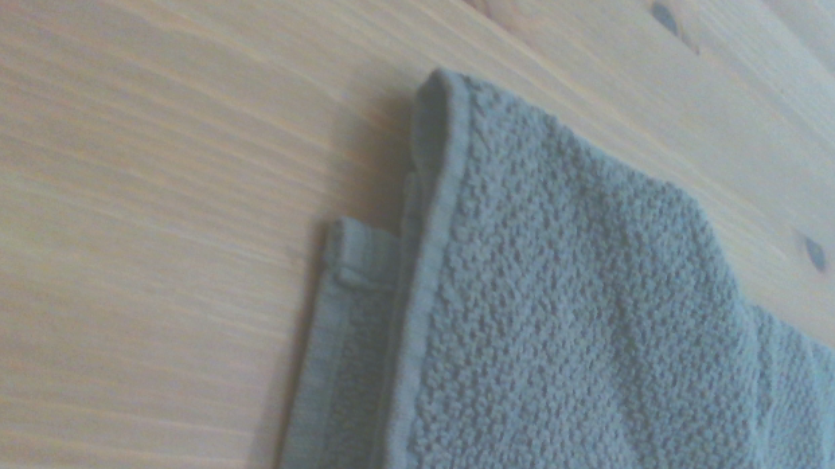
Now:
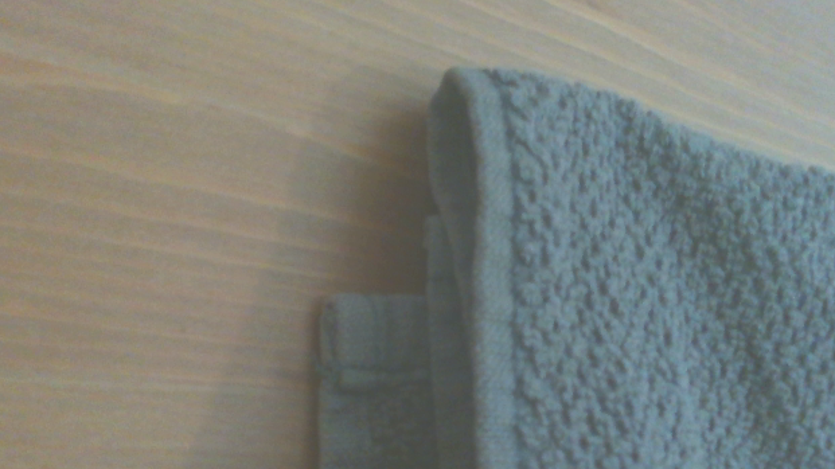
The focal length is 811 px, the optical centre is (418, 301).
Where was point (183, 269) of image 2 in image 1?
[258, 176]
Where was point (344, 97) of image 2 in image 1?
[364, 77]
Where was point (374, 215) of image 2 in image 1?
[378, 164]
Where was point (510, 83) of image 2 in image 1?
[476, 88]
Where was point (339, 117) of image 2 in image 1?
[360, 90]
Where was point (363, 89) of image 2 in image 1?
[376, 74]
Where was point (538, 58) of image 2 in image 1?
[490, 74]
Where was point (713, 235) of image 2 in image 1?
[602, 218]
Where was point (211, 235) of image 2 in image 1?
[276, 156]
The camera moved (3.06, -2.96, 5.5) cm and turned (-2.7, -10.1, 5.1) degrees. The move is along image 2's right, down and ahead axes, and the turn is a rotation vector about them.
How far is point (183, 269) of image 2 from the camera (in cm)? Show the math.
Match in image 1: (258, 176)
Lens distortion: small
Corrected for the turn = (258, 176) rotated by (2.7, 10.1, -5.1) degrees = (390, 148)
Shift in x = 390 − 183 = 207 px
Pixels from centre = 390 − 418 = -28 px
Depth = (focal length × move right − pixels from centre × move ahead) / shift = (811 × 3.06 − (-28) × 5.5) / 207 = (2481.66 − (-154)) / 207 = 2635.66 / 207 = 12.7 cm
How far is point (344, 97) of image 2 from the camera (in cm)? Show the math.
Match in image 1: (364, 77)
Lens distortion: small
Corrected for the turn = (364, 77) rotated by (2.7, 10.1, -5.1) degrees = (486, 34)
Shift in x = 486 − 344 = 142 px
Pixels from centre = 486 − 418 = 68 px
Depth = (focal length × move right − pixels from centre × move ahead) / shift = (811 × 3.06 − 68 × 5.5) / 142 = (2481.66 − 374) / 142 = 2107.66 / 142 = 14.8 cm
